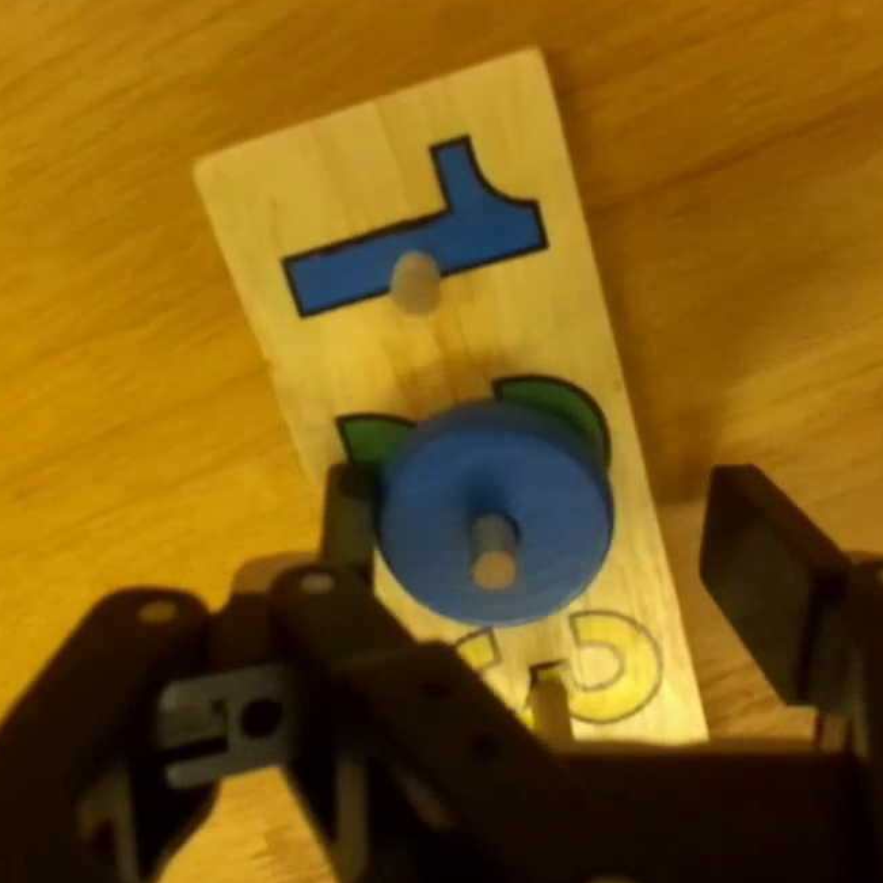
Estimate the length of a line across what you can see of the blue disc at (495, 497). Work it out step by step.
True size: about 3.8 cm
Opposite edges: (495, 402), (495, 624)
Size in the image = 624 - 402 = 222 px
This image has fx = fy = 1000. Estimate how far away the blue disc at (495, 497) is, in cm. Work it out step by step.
Depth = focal length * true size / size in the image = 1000 * 3.8 / 222 = 17.1 cm
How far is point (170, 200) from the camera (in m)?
0.162
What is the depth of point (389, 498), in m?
0.161
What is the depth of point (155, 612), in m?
0.113
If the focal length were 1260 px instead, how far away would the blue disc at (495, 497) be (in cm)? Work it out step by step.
Depth = focal length * true size / size in the image = 1260 * 3.8 / 222 = 21.6 cm
